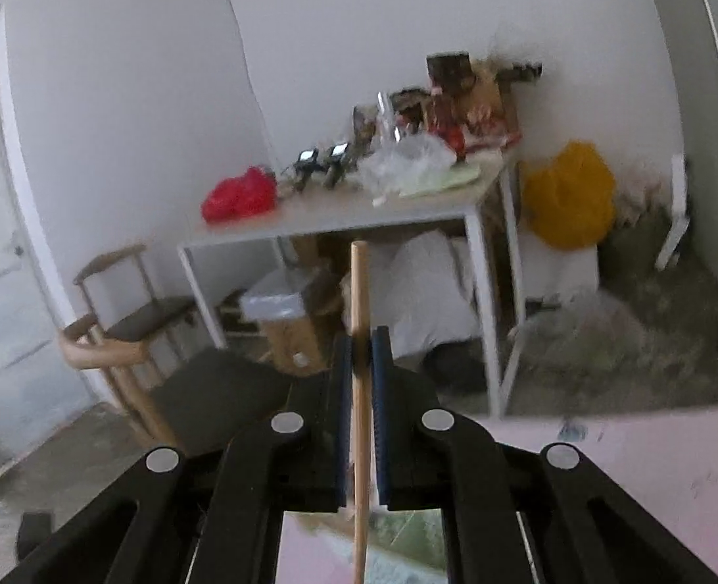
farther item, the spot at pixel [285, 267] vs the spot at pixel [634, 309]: the spot at pixel [285, 267]
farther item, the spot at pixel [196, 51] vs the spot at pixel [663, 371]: the spot at pixel [196, 51]
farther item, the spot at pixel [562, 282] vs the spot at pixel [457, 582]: the spot at pixel [562, 282]
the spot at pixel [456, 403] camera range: 1.3 metres
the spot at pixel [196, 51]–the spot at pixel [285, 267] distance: 1.5 metres
